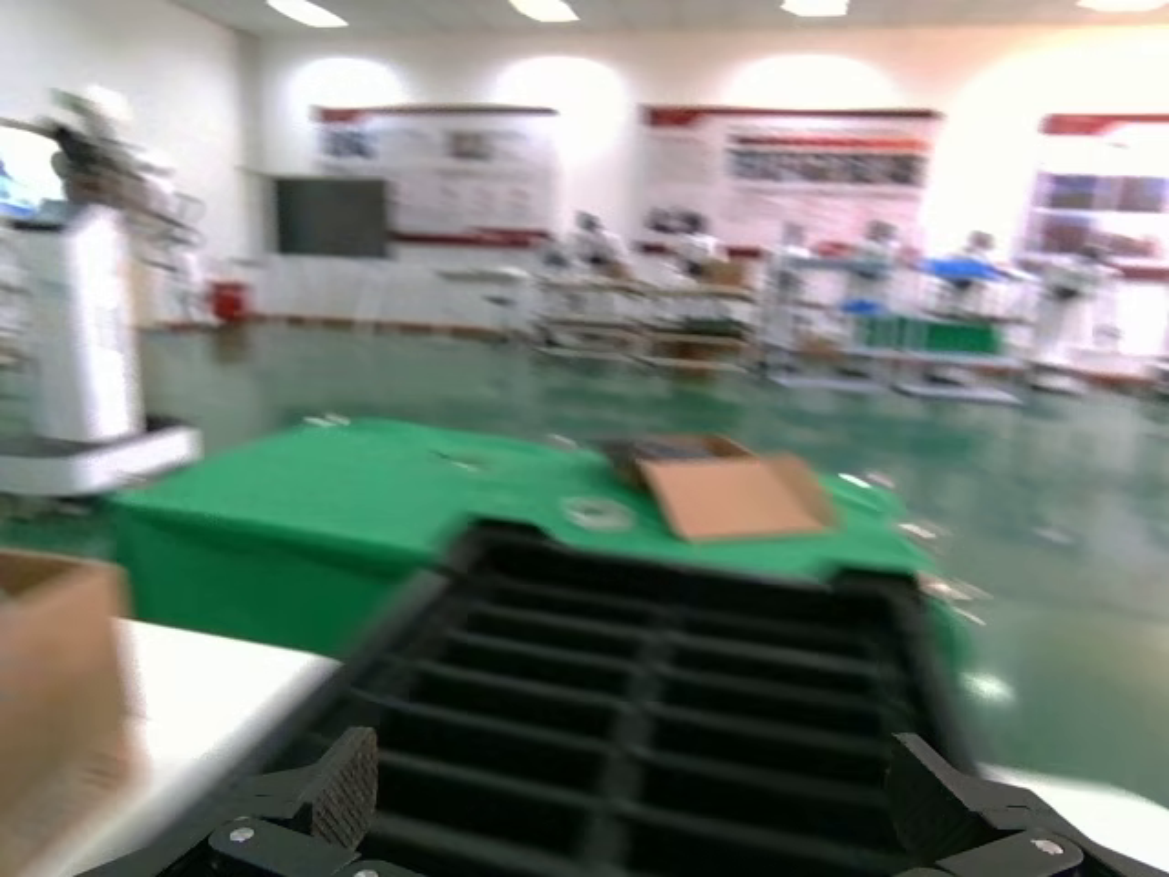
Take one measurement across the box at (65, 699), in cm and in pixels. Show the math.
Actual size ~ 16.6 cm
Edge pixels: (65, 558), (65, 834)
Size in the image = 834 - 558 = 276 px
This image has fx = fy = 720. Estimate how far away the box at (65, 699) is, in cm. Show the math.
Depth = focal length * actual size / size in the image = 720 * 16.6 / 276 = 43.3 cm
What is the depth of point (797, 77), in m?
6.26
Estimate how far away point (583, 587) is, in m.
0.53
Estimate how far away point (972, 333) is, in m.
5.71
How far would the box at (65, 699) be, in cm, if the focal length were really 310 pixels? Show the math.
Depth = focal length * actual size / size in the image = 310 * 16.6 / 276 = 18.6 cm
